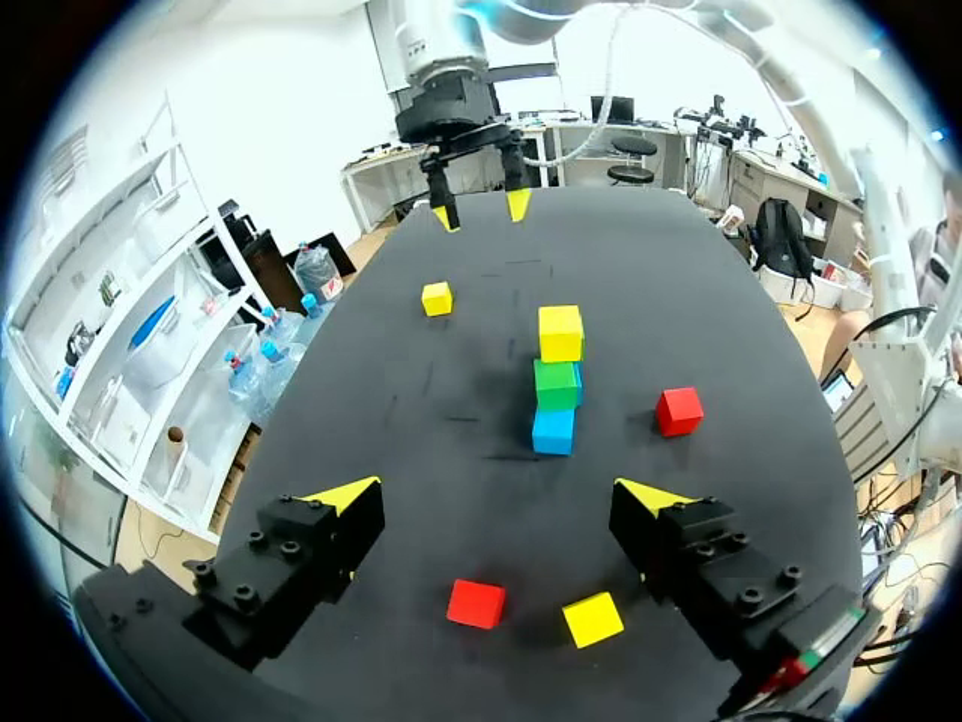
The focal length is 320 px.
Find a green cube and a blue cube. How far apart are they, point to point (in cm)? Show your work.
Green cube: at (556, 379), depth ≈ 22.7 cm
Blue cube: at (552, 435), depth ≈ 23.2 cm
Offset across the image ≈ 4.2 cm
Depth offset = 23.2 - 22.7 = 0.5 cm
Distance = √(offset across the image² + depth offset²) = √(4.2² + 0.5²) = 4.2 cm
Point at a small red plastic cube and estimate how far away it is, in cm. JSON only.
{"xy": [475, 605], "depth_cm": 15.7}
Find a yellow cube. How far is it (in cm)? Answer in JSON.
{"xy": [592, 617], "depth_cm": 14.1}
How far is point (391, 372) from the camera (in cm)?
34.5
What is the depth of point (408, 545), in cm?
21.7
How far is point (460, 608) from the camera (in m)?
0.157
